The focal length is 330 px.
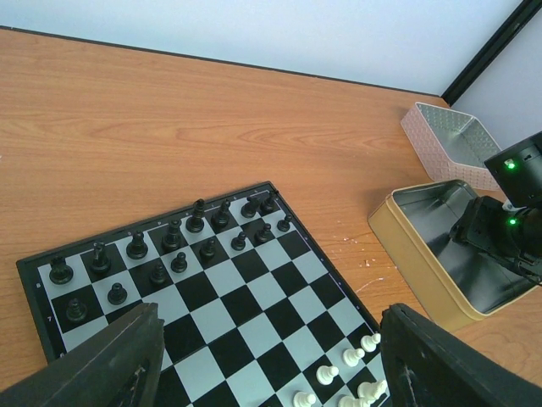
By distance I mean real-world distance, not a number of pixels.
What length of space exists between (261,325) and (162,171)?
0.720 ft

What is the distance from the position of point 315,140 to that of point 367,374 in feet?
1.169

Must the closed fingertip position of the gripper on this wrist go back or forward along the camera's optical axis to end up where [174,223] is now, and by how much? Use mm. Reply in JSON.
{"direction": "forward", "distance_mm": 214}

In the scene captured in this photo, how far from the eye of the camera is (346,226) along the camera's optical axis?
0.453 meters

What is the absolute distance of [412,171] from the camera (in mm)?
589

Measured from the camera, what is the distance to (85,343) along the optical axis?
6.7 cm

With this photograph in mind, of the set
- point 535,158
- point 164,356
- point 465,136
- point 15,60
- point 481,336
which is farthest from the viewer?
point 465,136

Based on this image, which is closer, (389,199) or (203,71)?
(389,199)

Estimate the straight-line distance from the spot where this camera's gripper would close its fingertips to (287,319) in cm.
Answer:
24.4

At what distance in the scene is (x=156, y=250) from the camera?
1.066ft

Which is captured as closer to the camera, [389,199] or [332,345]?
[332,345]

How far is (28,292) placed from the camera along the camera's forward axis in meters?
0.267

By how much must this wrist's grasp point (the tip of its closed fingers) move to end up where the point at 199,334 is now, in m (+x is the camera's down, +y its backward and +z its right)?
(0.079, -0.195, -0.062)

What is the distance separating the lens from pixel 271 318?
321 mm

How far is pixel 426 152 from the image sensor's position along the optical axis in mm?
607

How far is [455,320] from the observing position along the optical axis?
0.389 m

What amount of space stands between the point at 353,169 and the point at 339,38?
31.2cm

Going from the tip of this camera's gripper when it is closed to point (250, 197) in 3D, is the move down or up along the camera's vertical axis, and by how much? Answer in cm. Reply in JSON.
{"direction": "up", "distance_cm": 4.2}

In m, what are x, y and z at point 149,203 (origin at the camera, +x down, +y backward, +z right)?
(-0.002, -0.374, -0.134)

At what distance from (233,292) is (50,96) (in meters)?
0.348

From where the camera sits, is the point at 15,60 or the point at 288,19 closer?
the point at 15,60

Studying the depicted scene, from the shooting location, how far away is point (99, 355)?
63 mm

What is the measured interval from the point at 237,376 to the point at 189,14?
554 mm

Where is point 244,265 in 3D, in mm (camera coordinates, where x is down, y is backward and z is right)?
(64, -346, -25)

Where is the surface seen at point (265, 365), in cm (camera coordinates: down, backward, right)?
(14.3, -29.2, -0.3)

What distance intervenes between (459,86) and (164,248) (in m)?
0.868

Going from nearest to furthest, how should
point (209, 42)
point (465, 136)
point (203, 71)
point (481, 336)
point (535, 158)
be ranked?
1. point (535, 158)
2. point (481, 336)
3. point (203, 71)
4. point (209, 42)
5. point (465, 136)
